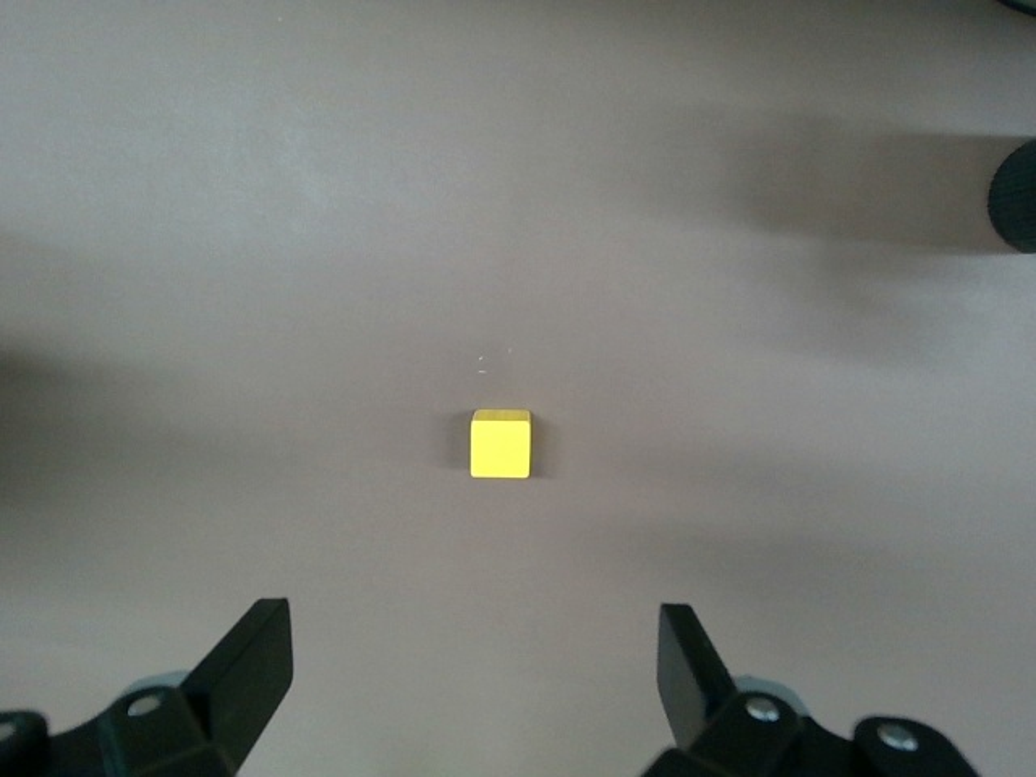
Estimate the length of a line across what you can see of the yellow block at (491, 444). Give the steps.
True span ≈ 4.8 cm
Endpoints: (471, 444), (530, 444)
Span in pixels = 530 − 471 = 59 px
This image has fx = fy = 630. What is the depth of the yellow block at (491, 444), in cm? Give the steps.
Distance from the camera = focal length × true span / span in pixels = 630 × 4.8 / 59 = 51.3 cm
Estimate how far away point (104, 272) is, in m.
0.562
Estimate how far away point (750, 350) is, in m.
0.555
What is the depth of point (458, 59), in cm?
52.4
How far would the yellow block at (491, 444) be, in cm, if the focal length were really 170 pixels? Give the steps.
Distance from the camera = focal length × true span / span in pixels = 170 × 4.8 / 59 = 13.8 cm
